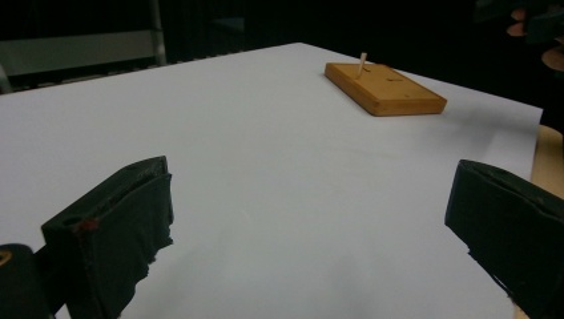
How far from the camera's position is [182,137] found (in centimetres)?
29.6

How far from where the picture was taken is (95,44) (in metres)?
1.545

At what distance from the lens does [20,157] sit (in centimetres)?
24.3

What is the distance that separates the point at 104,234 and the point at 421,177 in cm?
27.6

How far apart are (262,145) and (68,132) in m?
0.192

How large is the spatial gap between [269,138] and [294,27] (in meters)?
0.948

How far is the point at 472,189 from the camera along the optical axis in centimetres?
7.3

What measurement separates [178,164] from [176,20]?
74.55 inches

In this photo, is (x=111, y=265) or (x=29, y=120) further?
(x=29, y=120)

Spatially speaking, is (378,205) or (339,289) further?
(378,205)

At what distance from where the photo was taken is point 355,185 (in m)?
0.256

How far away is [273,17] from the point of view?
1.219 m

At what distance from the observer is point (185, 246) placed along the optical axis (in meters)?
0.185

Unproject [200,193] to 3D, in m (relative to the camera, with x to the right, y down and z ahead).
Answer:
(-0.065, 0.027, 0.228)

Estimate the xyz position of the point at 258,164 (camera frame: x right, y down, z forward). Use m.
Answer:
(-0.022, 0.004, 0.269)

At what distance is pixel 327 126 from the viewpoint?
347 mm

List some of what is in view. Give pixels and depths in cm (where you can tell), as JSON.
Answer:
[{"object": "thin pale peg", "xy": [363, 57]}, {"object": "block", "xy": [385, 87], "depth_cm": 42.8}]

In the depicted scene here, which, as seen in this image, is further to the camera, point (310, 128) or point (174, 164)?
point (310, 128)
